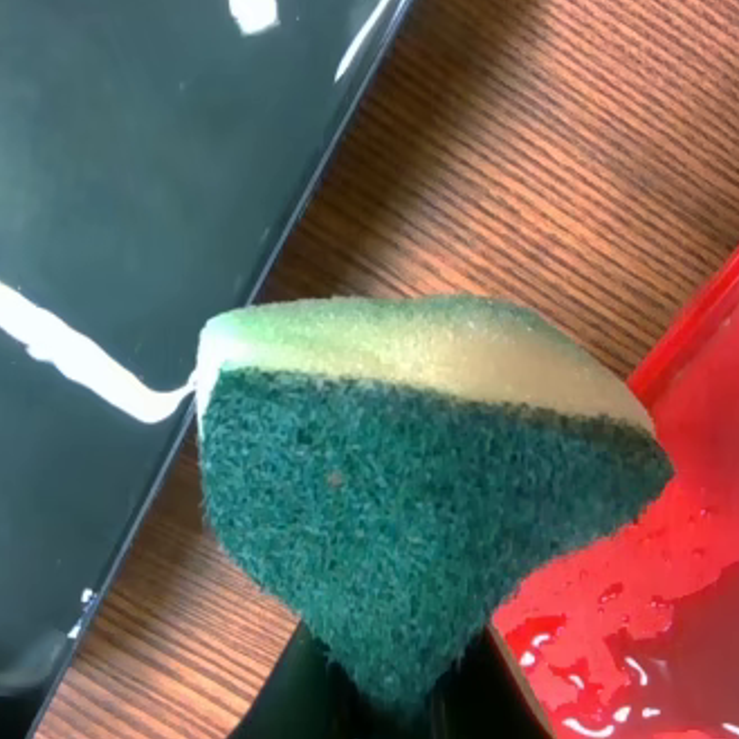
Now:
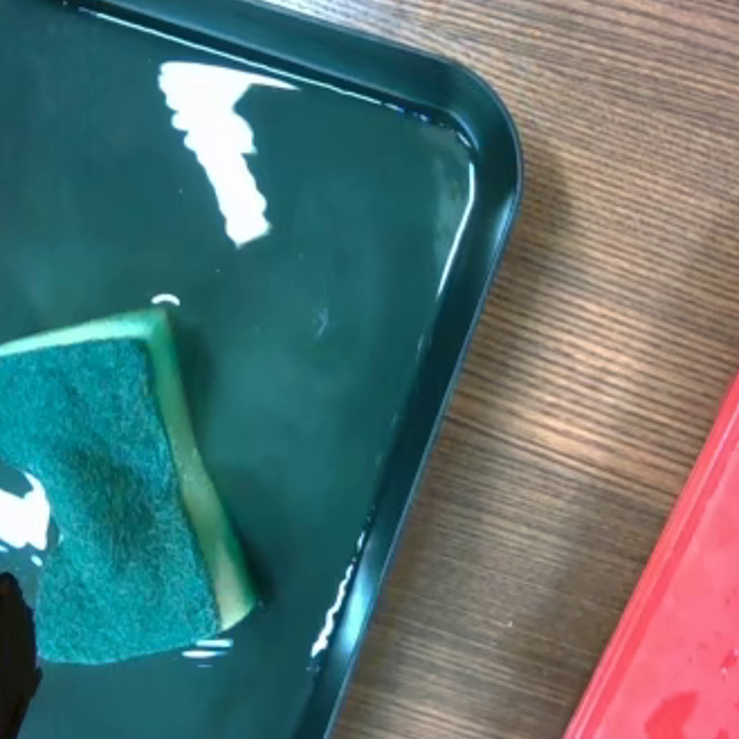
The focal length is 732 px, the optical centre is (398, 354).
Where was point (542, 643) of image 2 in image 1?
hidden
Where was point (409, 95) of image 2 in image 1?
out of view
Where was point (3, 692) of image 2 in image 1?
on the gripper
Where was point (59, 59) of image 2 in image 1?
out of view
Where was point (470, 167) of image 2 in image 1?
out of view
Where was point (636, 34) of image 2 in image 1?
out of view
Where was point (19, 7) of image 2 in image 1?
out of view
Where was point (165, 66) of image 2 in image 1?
out of view
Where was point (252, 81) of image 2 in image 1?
out of view
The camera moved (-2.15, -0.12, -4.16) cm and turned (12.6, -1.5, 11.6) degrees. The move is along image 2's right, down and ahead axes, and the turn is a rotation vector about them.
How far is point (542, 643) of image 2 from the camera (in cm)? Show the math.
Match in image 1: hidden, so can't triangulate
Depth ≈ 21.8 cm
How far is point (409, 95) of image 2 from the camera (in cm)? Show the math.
Match in image 1: out of view, so can't triangulate
Depth ≈ 19.3 cm
